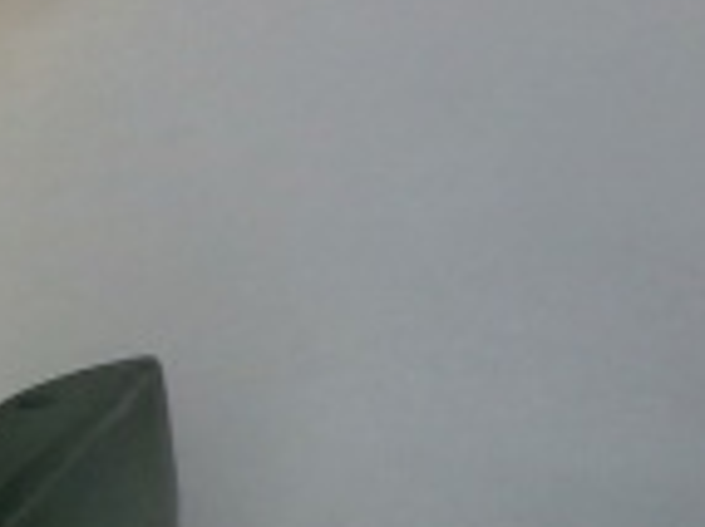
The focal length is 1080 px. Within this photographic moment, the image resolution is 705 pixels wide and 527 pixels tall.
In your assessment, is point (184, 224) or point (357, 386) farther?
point (184, 224)

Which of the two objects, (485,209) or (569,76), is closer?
(485,209)

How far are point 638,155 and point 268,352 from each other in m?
0.076

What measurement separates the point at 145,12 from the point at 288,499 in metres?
0.197

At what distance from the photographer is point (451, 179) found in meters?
0.213

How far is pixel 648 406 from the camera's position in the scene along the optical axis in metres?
0.154

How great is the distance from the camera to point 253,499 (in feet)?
0.558

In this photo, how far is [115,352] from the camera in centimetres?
21.3

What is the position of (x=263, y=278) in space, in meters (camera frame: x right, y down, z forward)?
(-0.016, 0.003, 0.212)

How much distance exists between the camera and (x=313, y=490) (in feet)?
0.548

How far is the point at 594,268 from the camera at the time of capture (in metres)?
0.179

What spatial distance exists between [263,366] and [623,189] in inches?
2.80

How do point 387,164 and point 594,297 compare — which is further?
point 387,164

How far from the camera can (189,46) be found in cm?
29.9

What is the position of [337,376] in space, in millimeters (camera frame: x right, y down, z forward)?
(-2, 19, 183)

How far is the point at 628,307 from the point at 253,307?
0.072 metres

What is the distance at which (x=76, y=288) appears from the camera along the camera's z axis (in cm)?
23.2

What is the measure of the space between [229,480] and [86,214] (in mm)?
97

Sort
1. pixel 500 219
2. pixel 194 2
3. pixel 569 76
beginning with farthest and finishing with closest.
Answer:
1. pixel 194 2
2. pixel 569 76
3. pixel 500 219

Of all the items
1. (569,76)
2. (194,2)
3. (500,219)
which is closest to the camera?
(500,219)

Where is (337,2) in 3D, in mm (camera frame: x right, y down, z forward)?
(-2, -67, 288)

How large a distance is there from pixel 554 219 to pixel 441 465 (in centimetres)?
5.5

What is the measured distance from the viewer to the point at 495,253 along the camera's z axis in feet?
0.629
